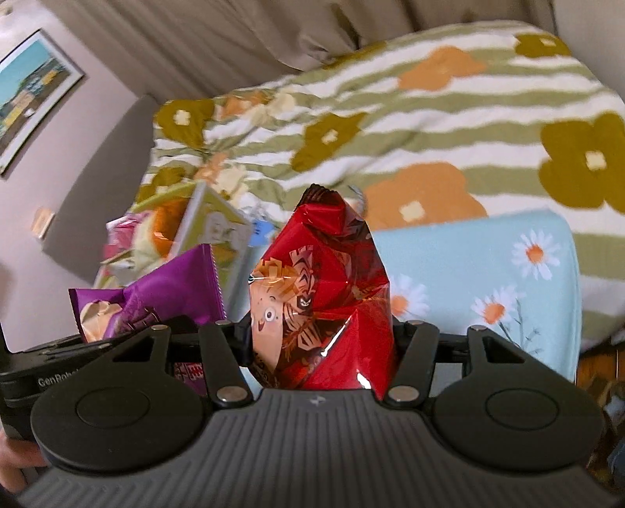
How far is the spot at (144, 71) away from the spot at (117, 237)? I need it in centimeters. Answer in JSON.

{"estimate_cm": 146.8}

Farther one, the spot at (276, 274) or the spot at (505, 390)? Answer in JSON.

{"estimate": "spot at (276, 274)"}

How far away does the spot at (416, 88) sit from the point where this was shot? I need it in centimeters. Answer in JSON.

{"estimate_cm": 70.3}

How much farther than the spot at (117, 237) is the spot at (306, 27) from the camera? I need it in centimeters. Answer in JSON.

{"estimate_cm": 52.1}

